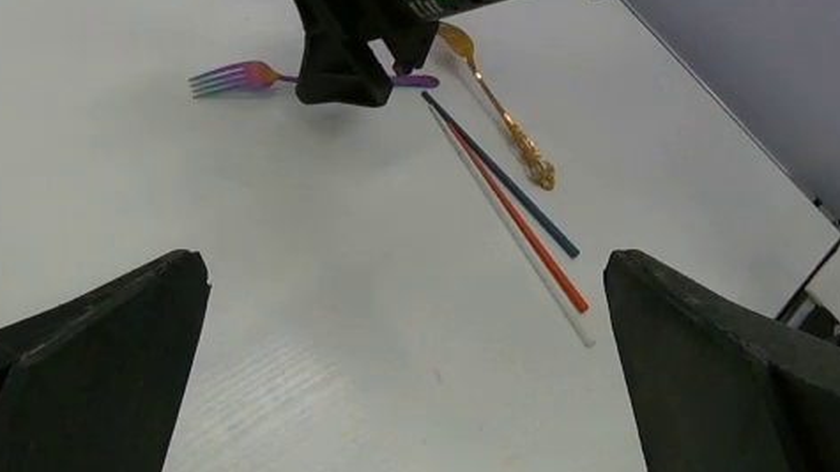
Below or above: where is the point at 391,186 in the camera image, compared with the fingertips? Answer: Above
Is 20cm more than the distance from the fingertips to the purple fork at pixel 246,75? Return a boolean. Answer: False
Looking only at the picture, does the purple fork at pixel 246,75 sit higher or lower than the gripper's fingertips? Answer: Higher
